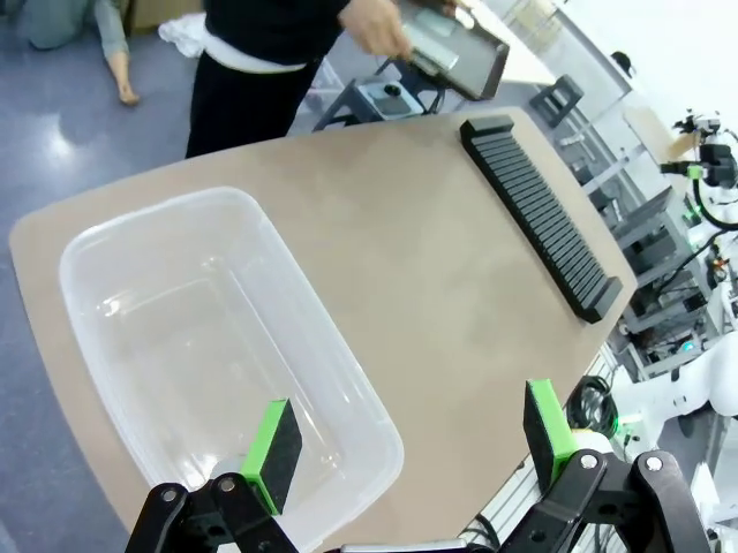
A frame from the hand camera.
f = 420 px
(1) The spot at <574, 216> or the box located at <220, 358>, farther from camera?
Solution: The spot at <574, 216>.
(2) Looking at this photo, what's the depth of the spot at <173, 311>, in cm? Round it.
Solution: About 42 centimeters.
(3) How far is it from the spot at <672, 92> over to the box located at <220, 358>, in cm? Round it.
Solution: About 415 centimeters.
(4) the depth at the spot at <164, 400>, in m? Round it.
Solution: About 0.38 meters.
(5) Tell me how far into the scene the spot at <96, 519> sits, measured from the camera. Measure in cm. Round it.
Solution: About 91 centimeters.
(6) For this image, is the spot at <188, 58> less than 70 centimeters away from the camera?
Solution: No.
